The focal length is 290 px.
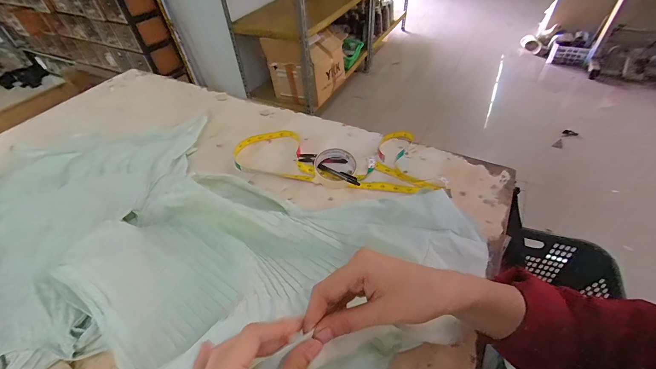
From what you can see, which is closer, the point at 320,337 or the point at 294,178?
the point at 320,337

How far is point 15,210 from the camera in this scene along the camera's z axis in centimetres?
51.8

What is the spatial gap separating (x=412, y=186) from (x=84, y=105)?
944 millimetres

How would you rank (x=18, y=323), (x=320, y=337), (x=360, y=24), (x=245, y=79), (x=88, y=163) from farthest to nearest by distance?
(x=360, y=24) → (x=245, y=79) → (x=88, y=163) → (x=18, y=323) → (x=320, y=337)

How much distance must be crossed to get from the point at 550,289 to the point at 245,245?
397 millimetres

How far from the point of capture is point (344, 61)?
202.0 centimetres

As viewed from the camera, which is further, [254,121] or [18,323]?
[254,121]

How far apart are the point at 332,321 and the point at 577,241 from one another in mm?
1025

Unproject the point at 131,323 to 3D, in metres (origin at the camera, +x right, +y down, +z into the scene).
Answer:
(-0.243, 0.172, 0.363)

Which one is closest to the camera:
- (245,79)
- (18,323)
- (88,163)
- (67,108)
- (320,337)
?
(320,337)

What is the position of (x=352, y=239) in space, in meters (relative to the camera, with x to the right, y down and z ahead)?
(0.039, 0.087, 0.464)

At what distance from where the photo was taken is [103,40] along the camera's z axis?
1.891 m

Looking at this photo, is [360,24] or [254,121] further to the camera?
[360,24]

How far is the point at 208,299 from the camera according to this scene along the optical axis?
1.412 ft

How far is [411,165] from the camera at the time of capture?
0.598m

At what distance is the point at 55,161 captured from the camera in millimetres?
587

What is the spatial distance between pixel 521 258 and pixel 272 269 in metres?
0.931

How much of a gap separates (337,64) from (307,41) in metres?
0.353

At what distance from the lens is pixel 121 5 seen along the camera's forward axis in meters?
1.670

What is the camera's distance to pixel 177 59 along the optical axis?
1.944 meters

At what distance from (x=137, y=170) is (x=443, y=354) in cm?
62.3

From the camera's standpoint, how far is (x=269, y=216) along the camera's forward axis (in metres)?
0.467

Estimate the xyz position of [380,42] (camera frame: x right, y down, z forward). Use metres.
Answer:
(0.471, -1.282, 2.648)
